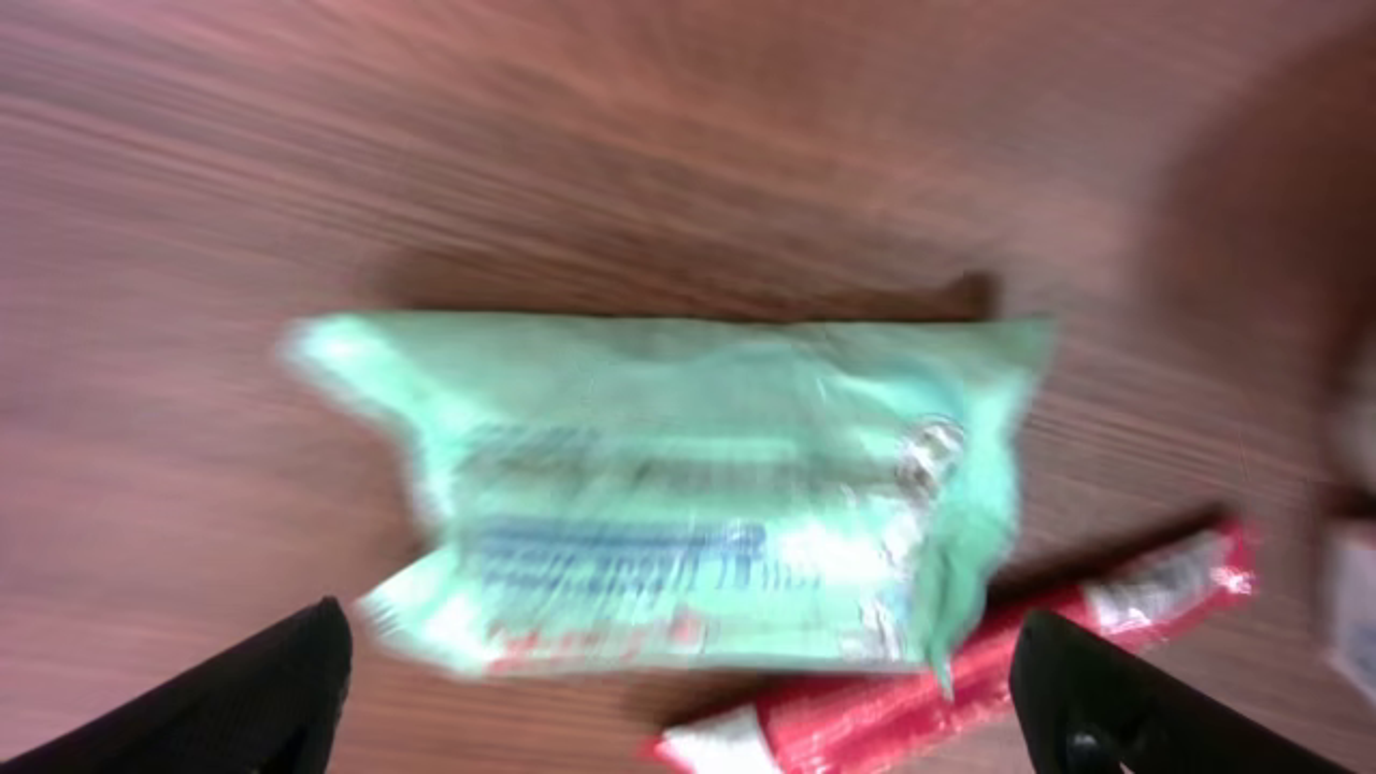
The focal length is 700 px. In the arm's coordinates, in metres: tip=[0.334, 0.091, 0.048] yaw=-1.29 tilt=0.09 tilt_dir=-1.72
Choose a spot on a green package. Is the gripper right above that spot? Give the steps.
Green package: at (714, 493)
Where the gripper would land: (662, 468)
Gap right in the picture ~ 0.010 m
Gap up in the picture ~ -0.006 m
Picture right, in the arm's axes = (cos(yaw), sin(yaw)) = (cos(-1.29), sin(-1.29)) = (0.277, -0.961)
Picture up, in the arm's axes = (-sin(yaw), cos(yaw)) = (0.961, 0.277)
Move = gap right * picture right + gap up * picture up = 0.010 * (0.277, -0.961) + (-0.006) * (0.961, 0.277) = (-0.003, -0.011) m
Goal = tip + move = (0.334, 0.091) + (-0.003, -0.011) = (0.331, 0.080) m
Distance to move = sqrt((-0.003)**2 + (-0.011)**2) = 0.011 m
Lined up (within 0.02 m)? 0.011 < 0.02, so yes
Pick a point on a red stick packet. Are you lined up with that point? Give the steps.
Red stick packet: at (839, 723)
Where the gripper would land: (662, 468)
Gap right in the picture ~ 0.046 m
Gap up in the picture ~ -0.087 m
Picture right, in the arm's axes = (cos(yaw), sin(yaw)) = (cos(-1.29), sin(-1.29)) = (0.277, -0.961)
Picture up, in the arm's axes = (-sin(yaw), cos(yaw)) = (0.961, 0.277)
Move = gap right * picture right + gap up * picture up = 0.046 * (0.277, -0.961) + (-0.087) * (0.961, 0.277) = (-0.071, -0.068) m
Goal = tip + move = (0.334, 0.091) + (-0.071, -0.068) = (0.263, 0.023) m
Distance to move = sqrt((-0.071)**2 + (-0.068)**2) = 0.098 m
Lined up (within 0.02 m)? 0.098 >= 0.02, so no
